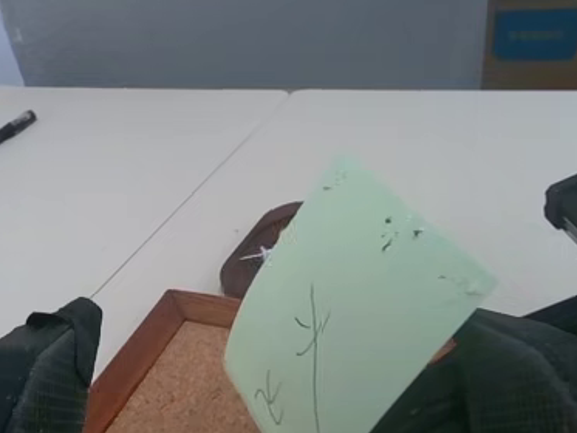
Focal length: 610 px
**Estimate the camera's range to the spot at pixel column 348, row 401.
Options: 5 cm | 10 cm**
10 cm

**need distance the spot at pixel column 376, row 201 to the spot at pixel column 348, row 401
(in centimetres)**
4 cm

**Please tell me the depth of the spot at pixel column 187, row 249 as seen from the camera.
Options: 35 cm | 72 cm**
35 cm

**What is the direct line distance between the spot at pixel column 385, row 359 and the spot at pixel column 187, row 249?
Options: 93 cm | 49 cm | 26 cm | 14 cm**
26 cm

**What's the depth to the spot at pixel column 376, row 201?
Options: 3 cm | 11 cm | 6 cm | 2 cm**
11 cm

